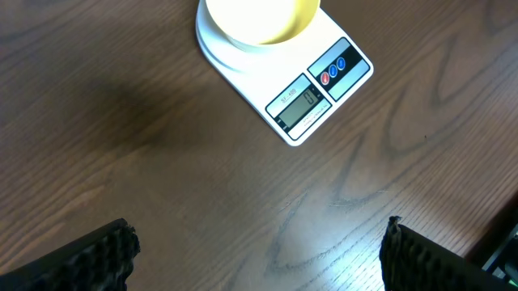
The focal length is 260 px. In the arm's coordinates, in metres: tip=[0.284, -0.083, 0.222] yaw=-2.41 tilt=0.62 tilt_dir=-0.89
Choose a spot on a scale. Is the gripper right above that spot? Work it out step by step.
Scale: pixel (319, 92)
Spot straight below the gripper: (253, 203)
Offset right in the picture: about 0.079 m
Offset up in the picture: about 0.136 m
Picture right, in the arm's axes = (cos(yaw), sin(yaw)) = (cos(-2.41), sin(-2.41)) = (-0.744, -0.668)
Picture up, in the arm's axes = (-sin(yaw), cos(yaw)) = (0.668, -0.744)
Move = offset right * picture right + offset up * picture up = 0.079 * (-0.744, -0.668) + 0.136 * (0.668, -0.744) = (0.032, -0.154) m
New position = tip + move = (0.284, -0.083) + (0.032, -0.154) = (0.316, -0.237) m
Length of the move = sqrt(0.032^2 + (-0.154)^2) = 0.157 m
Lined up (within 0.02 m)? 0.157 >= 0.02, so no
